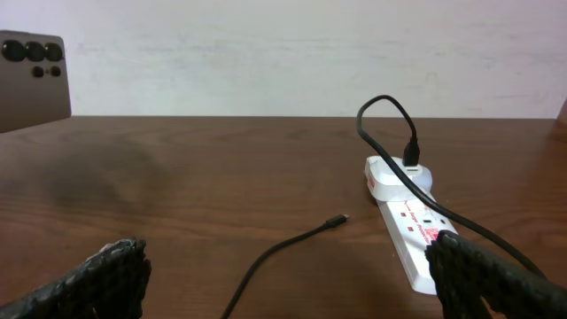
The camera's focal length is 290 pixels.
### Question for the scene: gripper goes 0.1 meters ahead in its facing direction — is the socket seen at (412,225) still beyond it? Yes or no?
Yes.

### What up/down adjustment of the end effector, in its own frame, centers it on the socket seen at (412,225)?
Down: 0.121 meters.

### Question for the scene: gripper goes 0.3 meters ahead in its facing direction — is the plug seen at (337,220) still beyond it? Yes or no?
No.

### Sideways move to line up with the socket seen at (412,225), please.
Right: 0.139 meters.

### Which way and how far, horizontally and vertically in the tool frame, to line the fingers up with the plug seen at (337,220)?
Right: 0.065 meters and down: 0.135 meters.

